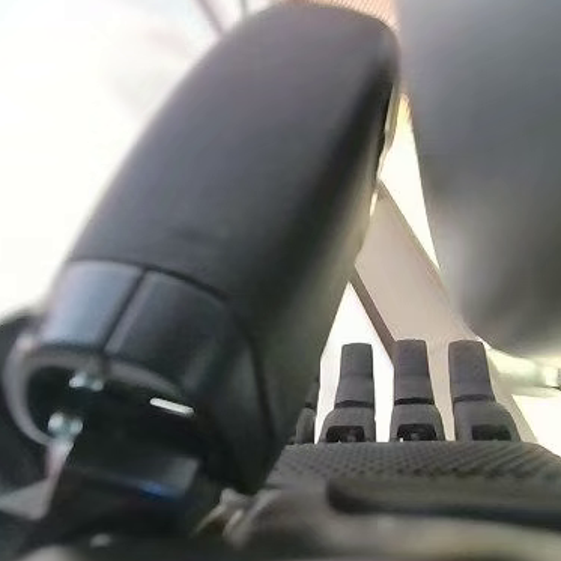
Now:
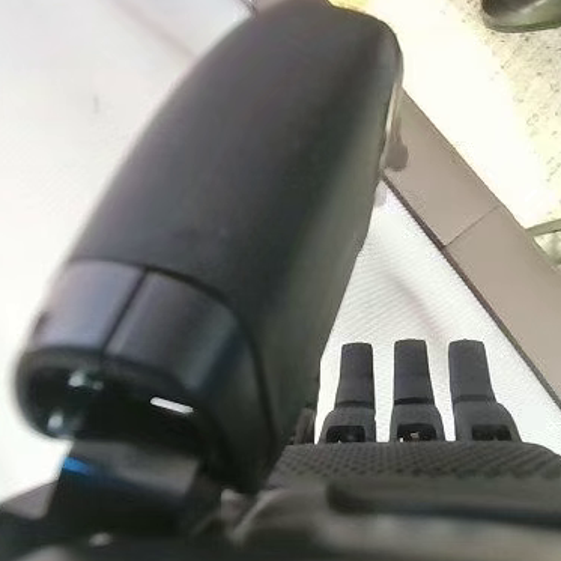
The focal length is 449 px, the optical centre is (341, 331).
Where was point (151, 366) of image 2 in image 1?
on the gripper
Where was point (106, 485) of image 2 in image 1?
on the gripper
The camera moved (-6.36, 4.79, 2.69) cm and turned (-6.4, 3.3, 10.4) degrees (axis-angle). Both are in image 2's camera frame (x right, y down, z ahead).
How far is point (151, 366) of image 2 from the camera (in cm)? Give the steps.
In image 1: it moves with the camera, so can't triangulate
Depth by eye: about 5.0 cm
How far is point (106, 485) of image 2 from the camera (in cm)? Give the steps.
In image 1: it moves with the camera, so can't triangulate
Depth by eye: about 5.2 cm
